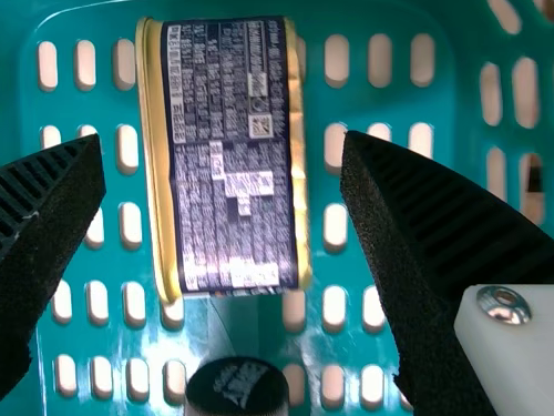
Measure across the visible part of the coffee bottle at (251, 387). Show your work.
True size ≈ 4.3 cm
Opposite edges: (186, 387), (287, 387)
Size in the image = 287 − 186 = 101 px
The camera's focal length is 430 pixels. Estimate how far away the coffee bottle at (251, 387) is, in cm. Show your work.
Distance = focal length × true size / size in the image = 430 × 4.3 / 101 = 18.3 cm
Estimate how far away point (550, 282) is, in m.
0.076
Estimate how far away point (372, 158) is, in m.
0.118
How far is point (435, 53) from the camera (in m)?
0.175
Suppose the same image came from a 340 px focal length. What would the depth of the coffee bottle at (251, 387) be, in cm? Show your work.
Distance = focal length × true size / size in the image = 340 × 4.3 / 101 = 14.5 cm
